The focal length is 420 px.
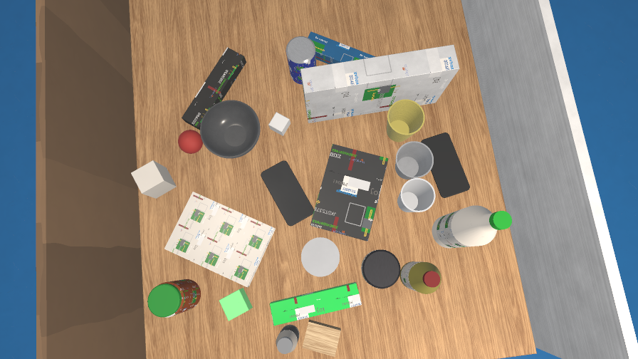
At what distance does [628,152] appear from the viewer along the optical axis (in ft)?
5.937

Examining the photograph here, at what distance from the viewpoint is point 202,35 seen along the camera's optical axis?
3.494 feet

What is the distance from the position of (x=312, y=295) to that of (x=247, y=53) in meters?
0.615

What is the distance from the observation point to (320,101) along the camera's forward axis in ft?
2.915

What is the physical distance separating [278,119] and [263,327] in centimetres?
47.7

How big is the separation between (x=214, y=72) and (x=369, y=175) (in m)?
0.450

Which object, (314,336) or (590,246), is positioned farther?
(314,336)

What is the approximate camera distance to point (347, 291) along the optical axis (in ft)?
2.964

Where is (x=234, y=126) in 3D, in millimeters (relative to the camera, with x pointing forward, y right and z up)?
(1014, -206, 130)

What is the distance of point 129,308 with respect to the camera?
3.702ft

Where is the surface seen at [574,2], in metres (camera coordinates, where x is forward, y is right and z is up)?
(1.947, 1.201, 0.830)

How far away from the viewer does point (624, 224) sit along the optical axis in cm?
175.3

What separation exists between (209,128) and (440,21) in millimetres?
642

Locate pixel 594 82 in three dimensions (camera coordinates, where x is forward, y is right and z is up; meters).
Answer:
(1.872, 1.245, 0.438)

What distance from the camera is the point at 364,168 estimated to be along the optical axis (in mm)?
966

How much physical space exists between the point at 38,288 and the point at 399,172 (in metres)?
0.773

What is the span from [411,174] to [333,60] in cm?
33.6

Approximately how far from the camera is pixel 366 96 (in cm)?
90.3

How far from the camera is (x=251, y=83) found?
3.408 ft
